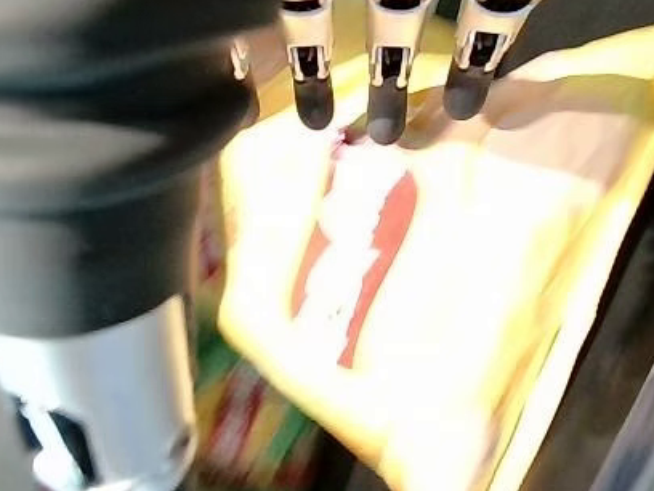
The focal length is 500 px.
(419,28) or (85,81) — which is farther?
(419,28)

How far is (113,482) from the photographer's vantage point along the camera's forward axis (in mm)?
97

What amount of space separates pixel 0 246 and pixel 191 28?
3.6 cm

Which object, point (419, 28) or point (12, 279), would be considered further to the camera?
point (419, 28)

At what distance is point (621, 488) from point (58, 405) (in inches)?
5.81

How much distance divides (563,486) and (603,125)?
0.388 feet

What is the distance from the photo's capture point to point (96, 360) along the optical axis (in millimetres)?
77

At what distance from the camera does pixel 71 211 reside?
61 millimetres

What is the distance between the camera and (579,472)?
0.543 ft

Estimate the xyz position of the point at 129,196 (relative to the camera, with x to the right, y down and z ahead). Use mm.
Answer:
(-25, -6, 63)

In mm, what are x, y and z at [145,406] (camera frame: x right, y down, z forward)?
(-32, 29, 90)

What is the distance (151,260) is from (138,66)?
0.029 m

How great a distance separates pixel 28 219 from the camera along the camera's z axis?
0.061m

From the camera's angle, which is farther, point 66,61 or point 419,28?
point 419,28

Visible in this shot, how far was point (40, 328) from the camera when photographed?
71 millimetres

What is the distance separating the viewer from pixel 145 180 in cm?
6.1

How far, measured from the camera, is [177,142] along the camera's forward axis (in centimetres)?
6.1
